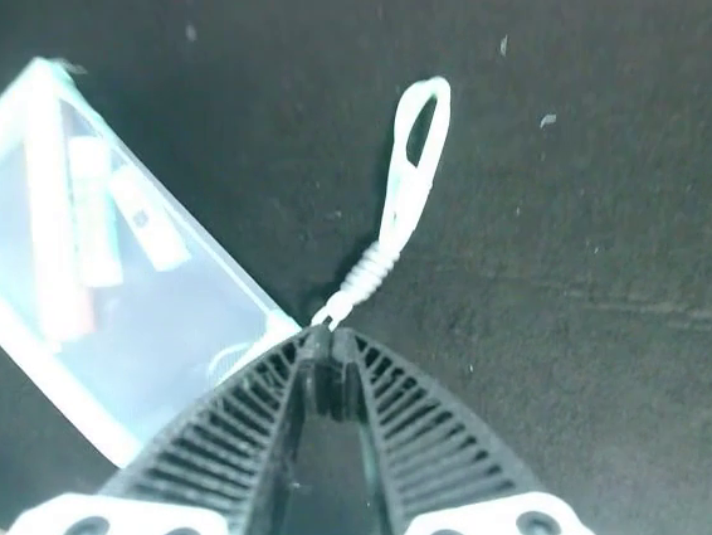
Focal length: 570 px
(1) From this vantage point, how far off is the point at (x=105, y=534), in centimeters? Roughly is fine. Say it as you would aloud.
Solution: Eight centimetres
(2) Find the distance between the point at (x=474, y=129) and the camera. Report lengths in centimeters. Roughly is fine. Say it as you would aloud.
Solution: Thirty-three centimetres
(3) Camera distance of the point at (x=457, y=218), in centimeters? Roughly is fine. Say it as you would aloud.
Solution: Thirty-three centimetres
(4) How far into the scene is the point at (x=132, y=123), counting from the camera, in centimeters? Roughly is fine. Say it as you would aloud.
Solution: Thirty-five centimetres
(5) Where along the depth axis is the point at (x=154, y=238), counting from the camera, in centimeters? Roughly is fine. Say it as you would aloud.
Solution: Thirty-four centimetres
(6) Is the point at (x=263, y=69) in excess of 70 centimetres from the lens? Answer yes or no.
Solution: No
